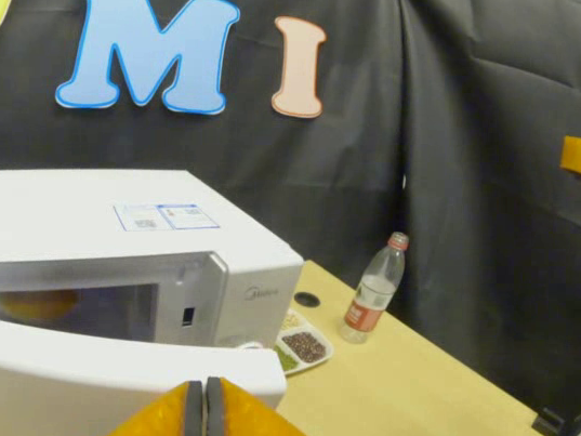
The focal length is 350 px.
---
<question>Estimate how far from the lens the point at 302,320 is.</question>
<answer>approx. 0.628 metres</answer>
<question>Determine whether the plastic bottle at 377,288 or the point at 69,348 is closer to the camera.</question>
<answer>the point at 69,348</answer>
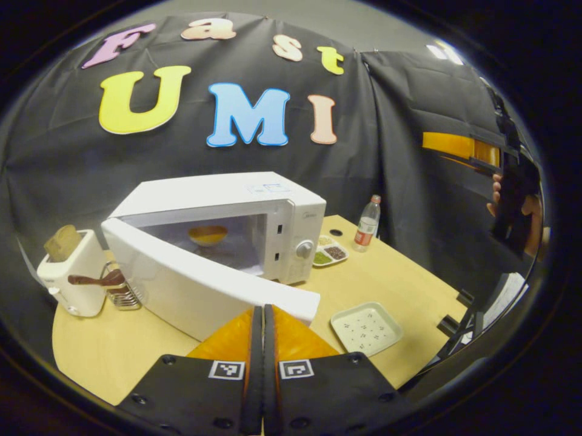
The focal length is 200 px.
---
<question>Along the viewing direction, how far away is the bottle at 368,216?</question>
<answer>approx. 0.644 metres</answer>
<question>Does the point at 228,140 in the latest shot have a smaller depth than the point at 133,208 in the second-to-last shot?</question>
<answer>no</answer>
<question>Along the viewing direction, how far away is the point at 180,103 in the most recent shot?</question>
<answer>approx. 0.494 metres</answer>
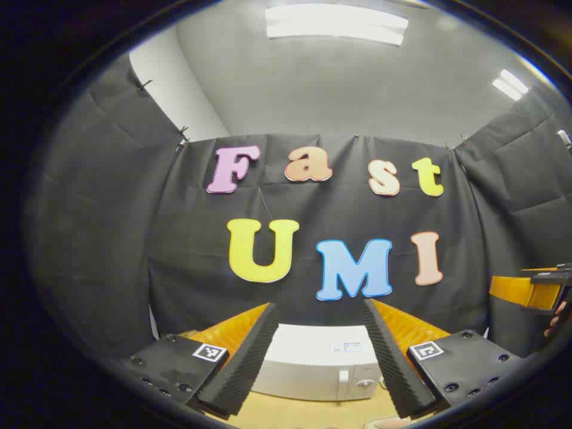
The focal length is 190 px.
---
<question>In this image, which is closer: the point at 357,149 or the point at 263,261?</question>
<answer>the point at 263,261</answer>
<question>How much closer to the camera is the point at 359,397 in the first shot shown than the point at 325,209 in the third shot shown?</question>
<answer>0.461 metres</answer>
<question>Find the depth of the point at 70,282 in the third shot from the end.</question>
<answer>approx. 0.194 metres</answer>
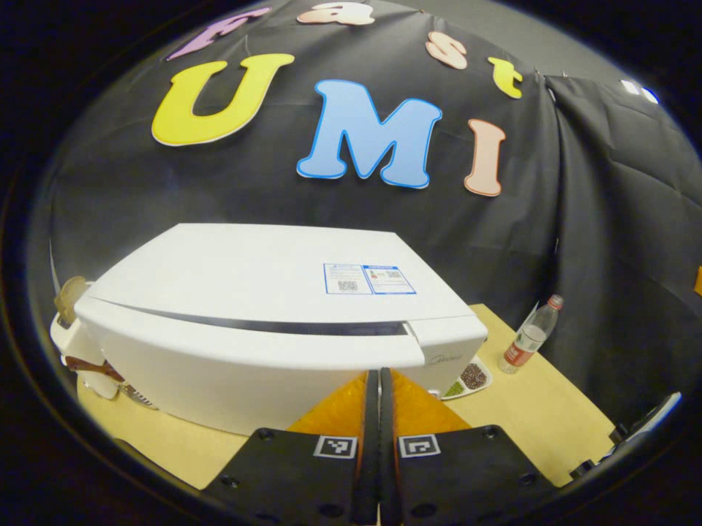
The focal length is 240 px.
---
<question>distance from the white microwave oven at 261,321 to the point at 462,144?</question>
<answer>approx. 0.718 metres</answer>
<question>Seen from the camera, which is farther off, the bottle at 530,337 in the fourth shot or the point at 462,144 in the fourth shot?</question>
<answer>the point at 462,144 in the fourth shot</answer>
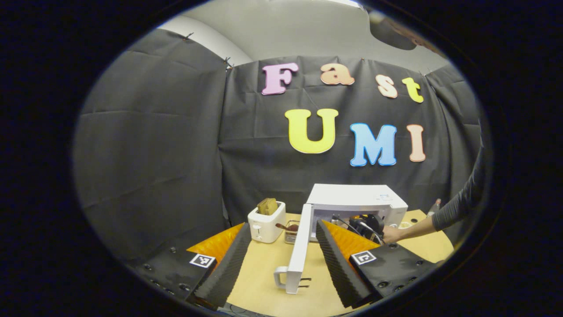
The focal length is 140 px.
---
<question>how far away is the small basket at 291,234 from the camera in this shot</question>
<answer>approx. 0.574 metres</answer>
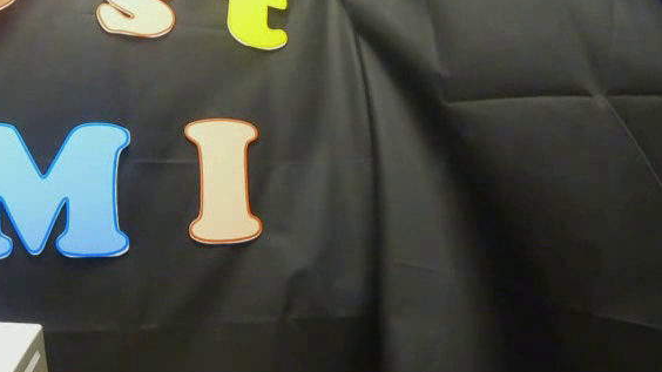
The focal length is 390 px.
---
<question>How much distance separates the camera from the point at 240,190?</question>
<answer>approx. 0.718 metres</answer>
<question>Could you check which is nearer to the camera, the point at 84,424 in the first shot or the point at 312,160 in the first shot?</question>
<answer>the point at 84,424 in the first shot</answer>
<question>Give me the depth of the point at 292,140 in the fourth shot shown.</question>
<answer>approx. 0.460 metres</answer>
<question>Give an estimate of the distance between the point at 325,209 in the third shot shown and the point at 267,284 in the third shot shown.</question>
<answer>approx. 0.496 metres</answer>
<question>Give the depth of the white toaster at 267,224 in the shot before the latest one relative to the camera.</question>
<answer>approx. 0.554 metres</answer>
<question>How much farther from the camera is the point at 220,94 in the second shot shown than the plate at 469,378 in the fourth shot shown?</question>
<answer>0.169 metres</answer>
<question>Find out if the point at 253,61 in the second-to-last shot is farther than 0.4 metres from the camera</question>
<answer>yes</answer>
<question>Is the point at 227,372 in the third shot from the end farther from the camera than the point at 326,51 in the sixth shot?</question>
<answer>no</answer>
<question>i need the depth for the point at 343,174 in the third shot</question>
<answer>approx. 0.992 metres</answer>
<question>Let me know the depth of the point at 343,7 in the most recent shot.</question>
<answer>approx. 0.914 metres</answer>
